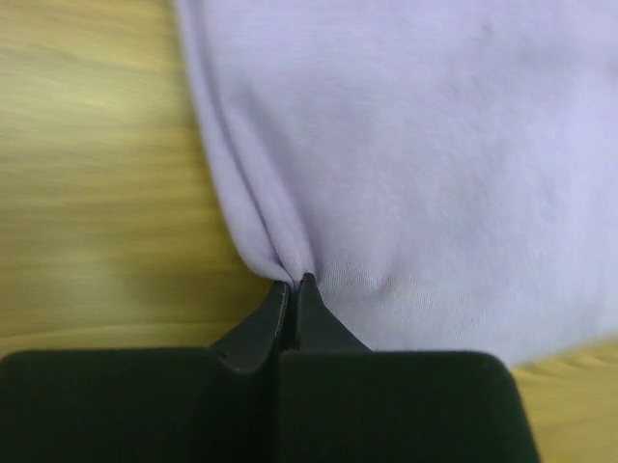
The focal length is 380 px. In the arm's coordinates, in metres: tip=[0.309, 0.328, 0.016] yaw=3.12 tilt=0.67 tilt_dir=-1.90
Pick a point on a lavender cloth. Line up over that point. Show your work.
Lavender cloth: pixel (412, 151)
Going straight down, the gripper lands at: (294, 281)
Offset right in the image ≈ 0.048 m
Offset up in the image ≈ 0.050 m
Image right, in the arm's axes = (cos(yaw), sin(yaw)) = (cos(3.12), sin(3.12)) = (-1.000, 0.022)
Image up, in the arm's axes = (-sin(yaw), cos(yaw)) = (-0.022, -1.000)
Move = offset right · image right + offset up · image up = 0.048 · (-1.000, 0.022) + 0.050 · (-0.022, -1.000) = (-0.049, -0.049) m
Target = tip + move = (0.309, 0.328) + (-0.049, -0.049) = (0.260, 0.279) m
Length of the move = √((-0.049)² + (-0.049)²) = 0.069 m
Lined up before the move (within 0.02 m)? 0.069 ≥ 0.02, so no
